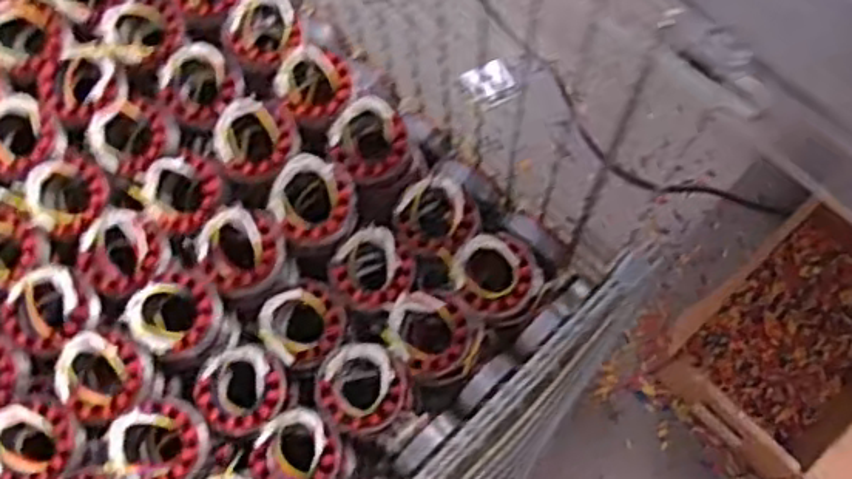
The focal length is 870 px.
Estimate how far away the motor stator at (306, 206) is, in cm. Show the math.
Edge pixels: (310, 153), (310, 248)
Physical span ≈ 9.9 cm
Span in the image = 248 - 153 = 95 px
Depth = focal length × physical span / span in the image = 870 × 9.9 / 95 = 90.7 cm
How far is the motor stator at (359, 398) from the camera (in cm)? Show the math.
Edge pixels: (313, 390), (410, 390)
Physical span ≈ 9.7 cm
Span in the image = 410 - 313 = 97 px
Depth = focal length × physical span / span in the image = 870 × 9.7 / 97 = 87.0 cm
